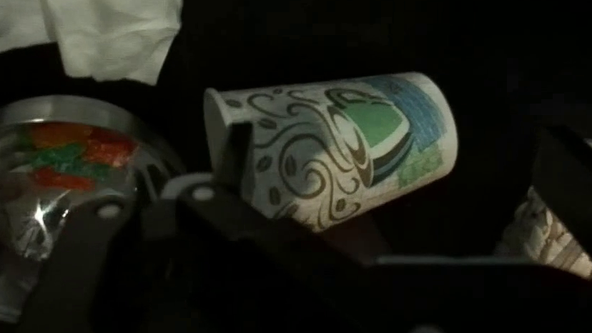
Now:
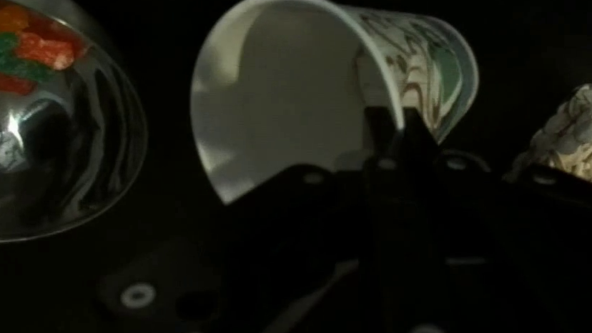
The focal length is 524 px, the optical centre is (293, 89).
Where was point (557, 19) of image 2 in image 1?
[535, 87]
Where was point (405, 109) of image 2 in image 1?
moved
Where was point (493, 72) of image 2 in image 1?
[486, 136]
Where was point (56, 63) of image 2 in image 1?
[115, 162]
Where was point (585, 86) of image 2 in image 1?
hidden
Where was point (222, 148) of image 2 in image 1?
hidden
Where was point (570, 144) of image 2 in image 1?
hidden
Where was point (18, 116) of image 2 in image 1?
hidden
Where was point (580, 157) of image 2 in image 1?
hidden
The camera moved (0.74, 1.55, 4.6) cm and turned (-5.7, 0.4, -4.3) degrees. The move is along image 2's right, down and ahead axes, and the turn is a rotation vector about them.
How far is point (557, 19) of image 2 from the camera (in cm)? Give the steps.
In image 1: (535, 87)
Lens distortion: small
Corrected for the turn = (535, 87) rotated by (5.7, -0.4, 4.3) degrees = (533, 53)
Disparity in y = 53 − 19 = 34 px
Pixels from centre = 53 − 89 = -36 px
Depth = (focal length × move down − pixels from centre × move ahead) / disparity = (524 × 1.55 − (-36) × 4.6) / 34 = (812.2 − (-165.6)) / 34 = 977.8 / 34 = 28.8 cm
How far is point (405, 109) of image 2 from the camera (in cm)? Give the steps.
In image 1: it moved, so can't triangulate
Depth ≈ 16.2 cm
